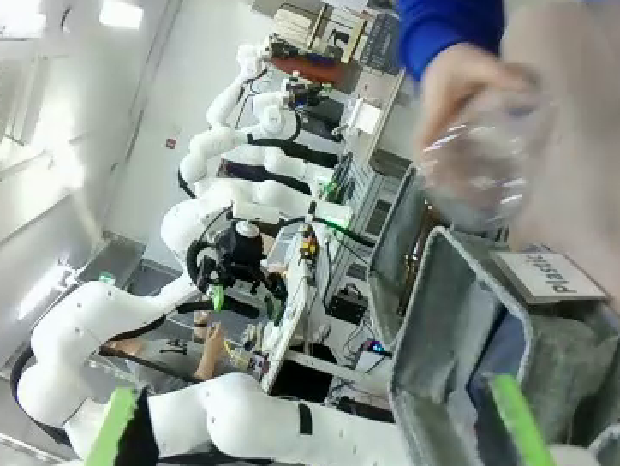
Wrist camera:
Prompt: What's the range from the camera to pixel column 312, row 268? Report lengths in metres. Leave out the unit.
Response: 2.561

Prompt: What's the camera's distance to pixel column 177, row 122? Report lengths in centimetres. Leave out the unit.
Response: 558.2

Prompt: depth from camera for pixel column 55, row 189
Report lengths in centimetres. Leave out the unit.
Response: 415.0

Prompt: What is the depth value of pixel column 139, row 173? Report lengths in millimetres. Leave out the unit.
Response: 5600

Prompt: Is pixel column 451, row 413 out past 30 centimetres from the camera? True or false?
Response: true

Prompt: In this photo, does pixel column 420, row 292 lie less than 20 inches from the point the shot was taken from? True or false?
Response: false

